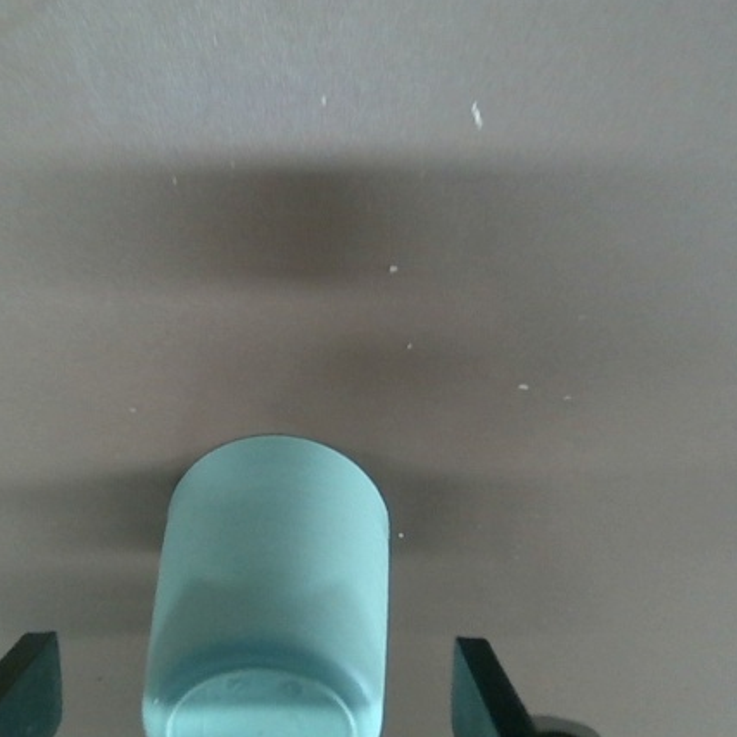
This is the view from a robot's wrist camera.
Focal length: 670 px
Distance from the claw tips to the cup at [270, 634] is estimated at 2.5 cm.
